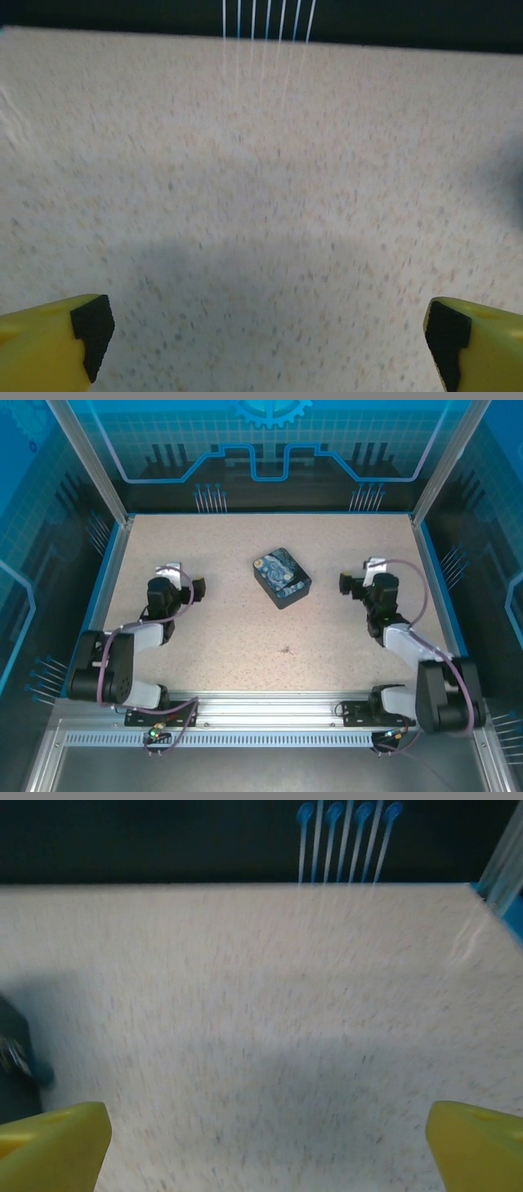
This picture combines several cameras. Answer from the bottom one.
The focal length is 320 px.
sensor-to-small metallic glint at (12, 1060) distance (mm): 240
pixel (88, 1135) compared to pixel (415, 1156), nearer: pixel (88, 1135)
camera range gap pixel (381, 894) over pixel (179, 1108) (mm): 193
pixel (310, 1140) depth (from camera) (mm): 222
pixel (217, 1153) compared to pixel (248, 940), nearer: pixel (217, 1153)
